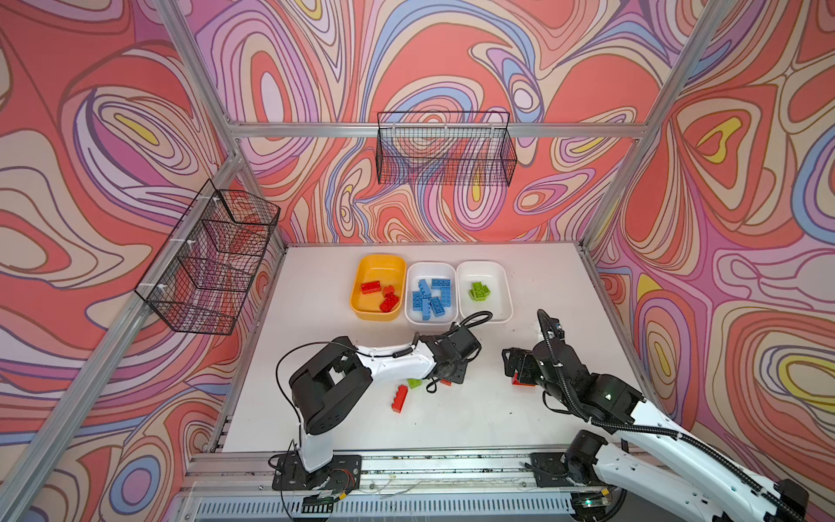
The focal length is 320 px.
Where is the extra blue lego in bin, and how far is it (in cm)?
(437, 306), 103.2 cm
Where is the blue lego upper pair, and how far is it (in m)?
(425, 292), 1.065 m
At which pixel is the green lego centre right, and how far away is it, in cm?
(481, 296), 104.2 cm
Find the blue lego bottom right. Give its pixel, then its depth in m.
(435, 305), 1.032 m
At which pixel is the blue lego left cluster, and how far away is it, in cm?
(417, 297), 105.1 cm
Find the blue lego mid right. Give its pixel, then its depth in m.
(436, 283), 1.089 m
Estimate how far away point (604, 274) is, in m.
1.186
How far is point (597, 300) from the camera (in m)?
1.083
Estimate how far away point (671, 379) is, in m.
0.859
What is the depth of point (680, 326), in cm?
82.2
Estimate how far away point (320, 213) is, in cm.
117.9
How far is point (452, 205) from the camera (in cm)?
116.7
